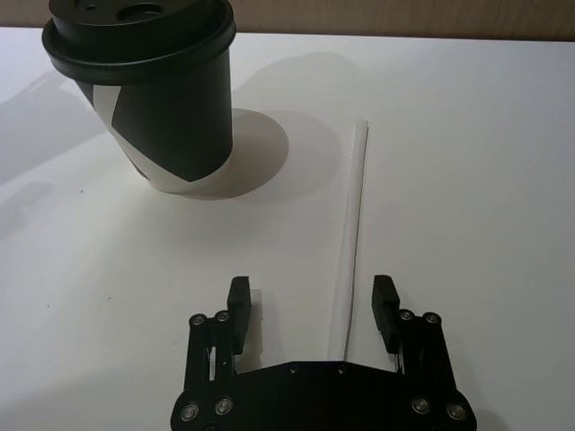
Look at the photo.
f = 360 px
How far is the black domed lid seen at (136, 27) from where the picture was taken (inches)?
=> I'd say 5.6 in.
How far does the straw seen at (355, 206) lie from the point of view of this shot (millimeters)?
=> Its depth is about 217 mm.
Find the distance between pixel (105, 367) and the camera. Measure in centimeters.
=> 15.9 cm.
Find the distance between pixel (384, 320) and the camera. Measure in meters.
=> About 0.151 m.
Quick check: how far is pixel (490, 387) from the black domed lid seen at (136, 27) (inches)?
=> ~8.4 in
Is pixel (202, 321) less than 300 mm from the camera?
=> Yes
